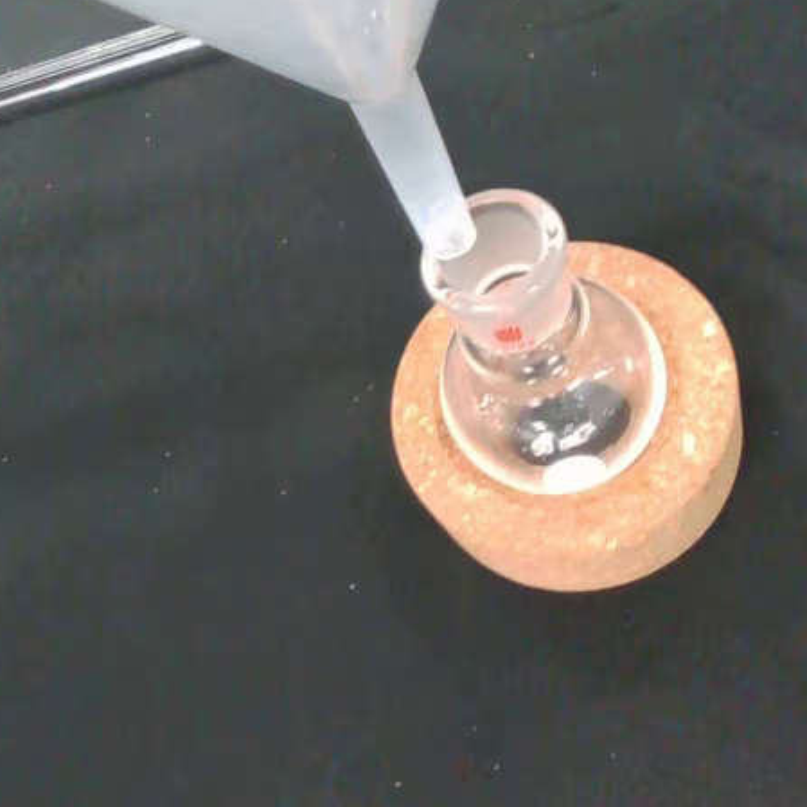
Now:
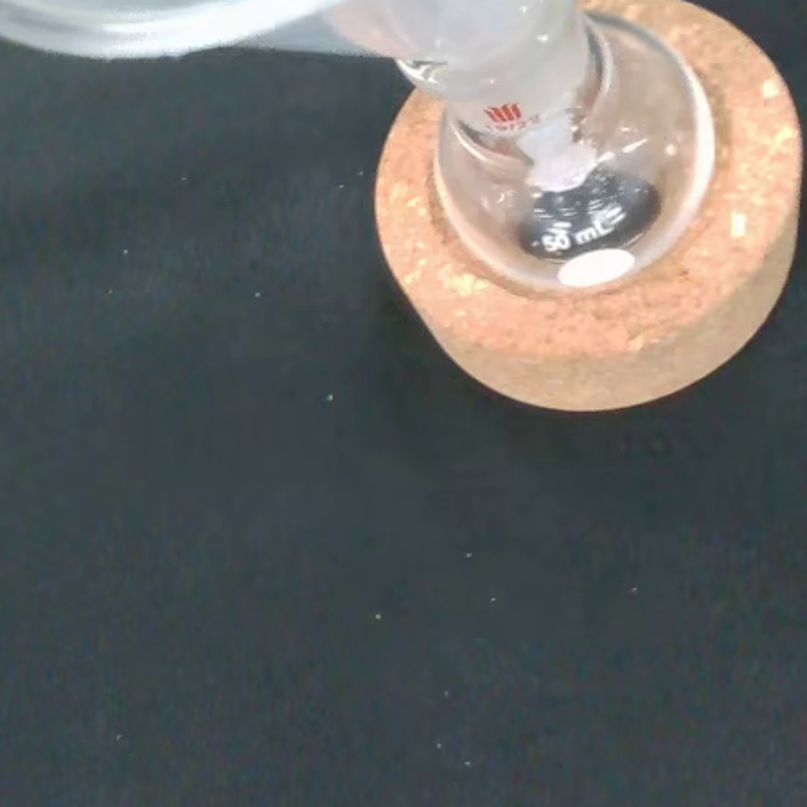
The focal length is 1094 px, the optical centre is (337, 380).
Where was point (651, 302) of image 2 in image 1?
[621, 509]
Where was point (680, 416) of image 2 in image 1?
[653, 598]
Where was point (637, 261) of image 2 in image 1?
[608, 470]
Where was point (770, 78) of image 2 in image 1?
[709, 319]
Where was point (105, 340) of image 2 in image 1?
[151, 535]
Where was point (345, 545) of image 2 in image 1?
[372, 718]
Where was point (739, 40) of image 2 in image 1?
[684, 286]
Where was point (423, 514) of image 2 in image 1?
[438, 689]
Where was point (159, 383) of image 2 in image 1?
[200, 573]
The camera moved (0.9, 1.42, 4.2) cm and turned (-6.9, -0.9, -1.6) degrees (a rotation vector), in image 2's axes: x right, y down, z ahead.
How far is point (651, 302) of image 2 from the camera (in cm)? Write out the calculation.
Match in image 1: (621, 509)
Lens distortion: small
Corrected for the turn = (621, 509) rotated by (6.9, 0.9, 1.6) degrees = (635, 385)
Shift in y = 385 - 302 = 83 px
Pixels from centre = 385 - 380 = 5 px
Depth = (focal length * move down - pixels from centre * move ahead) / shift = (1094 * 1.42 - 5 * 4.2) / 83 = (1553.48 - 21) / 83 = 1532.48 / 83 = 18.5 cm
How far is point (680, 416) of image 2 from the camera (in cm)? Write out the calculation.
Match in image 1: (653, 598)
Lens distortion: small
Corrected for the turn = (653, 598) rotated by (6.9, 0.9, 1.6) degrees = (662, 473)
Shift in y = 473 - 416 = 57 px
Pixels from centre = 473 - 380 = 93 px
Depth = (focal length * move down - pixels from centre * move ahead) / shift = (1094 * 1.42 - 93 * 4.2) / 57 = (1553.48 - 390.6) / 57 = 1162.88 / 57 = 20.4 cm
